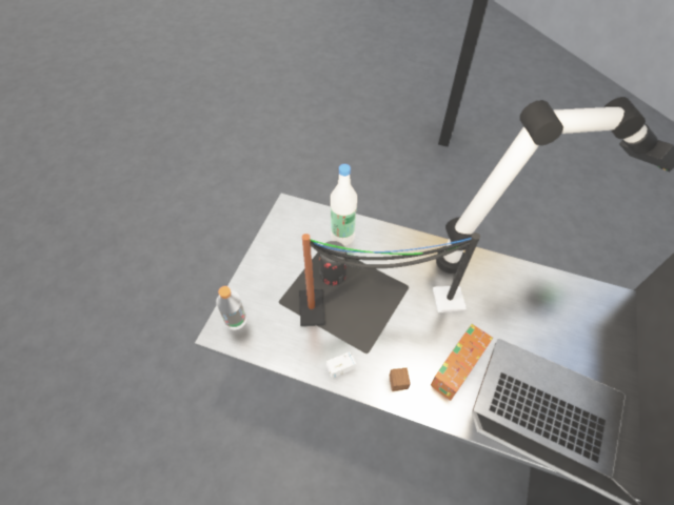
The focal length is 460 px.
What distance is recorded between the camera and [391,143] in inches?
112.15

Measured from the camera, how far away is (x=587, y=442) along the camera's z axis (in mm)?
1095

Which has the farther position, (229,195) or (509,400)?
(229,195)

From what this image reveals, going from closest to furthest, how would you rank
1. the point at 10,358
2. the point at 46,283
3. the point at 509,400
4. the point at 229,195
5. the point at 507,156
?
the point at 507,156, the point at 509,400, the point at 10,358, the point at 46,283, the point at 229,195

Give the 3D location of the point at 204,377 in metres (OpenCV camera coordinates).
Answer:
(-0.576, 0.544, 1.983)

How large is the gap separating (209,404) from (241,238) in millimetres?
875

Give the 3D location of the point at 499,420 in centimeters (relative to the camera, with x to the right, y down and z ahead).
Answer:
(40.1, 41.4, 112.3)

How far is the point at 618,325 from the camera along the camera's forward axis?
4.220ft

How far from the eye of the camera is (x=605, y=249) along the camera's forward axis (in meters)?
2.390

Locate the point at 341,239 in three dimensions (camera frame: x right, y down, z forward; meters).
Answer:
(0.015, -0.041, 1.413)

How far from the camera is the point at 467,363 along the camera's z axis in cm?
114.6

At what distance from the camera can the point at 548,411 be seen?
1136 millimetres

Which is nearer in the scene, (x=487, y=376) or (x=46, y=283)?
(x=487, y=376)

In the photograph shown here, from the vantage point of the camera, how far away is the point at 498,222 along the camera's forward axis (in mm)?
2491

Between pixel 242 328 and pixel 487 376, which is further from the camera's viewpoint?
pixel 242 328

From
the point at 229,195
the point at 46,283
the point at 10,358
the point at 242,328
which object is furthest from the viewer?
the point at 229,195

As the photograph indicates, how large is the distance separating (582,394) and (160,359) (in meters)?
1.662

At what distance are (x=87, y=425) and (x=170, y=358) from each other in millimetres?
400

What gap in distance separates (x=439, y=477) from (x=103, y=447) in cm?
133.2

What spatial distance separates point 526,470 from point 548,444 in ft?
2.703

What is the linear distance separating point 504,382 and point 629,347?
1.249ft

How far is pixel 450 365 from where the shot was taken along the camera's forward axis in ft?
3.749

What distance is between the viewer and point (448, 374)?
44.49 inches
